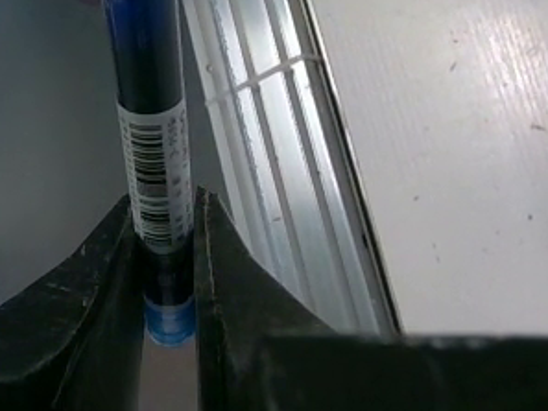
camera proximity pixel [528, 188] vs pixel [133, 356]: pixel [133, 356]
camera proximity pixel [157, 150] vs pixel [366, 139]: pixel [157, 150]
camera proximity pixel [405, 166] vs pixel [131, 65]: pixel [131, 65]
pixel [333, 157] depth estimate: 18.6 inches
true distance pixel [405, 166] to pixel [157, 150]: 13.9 inches
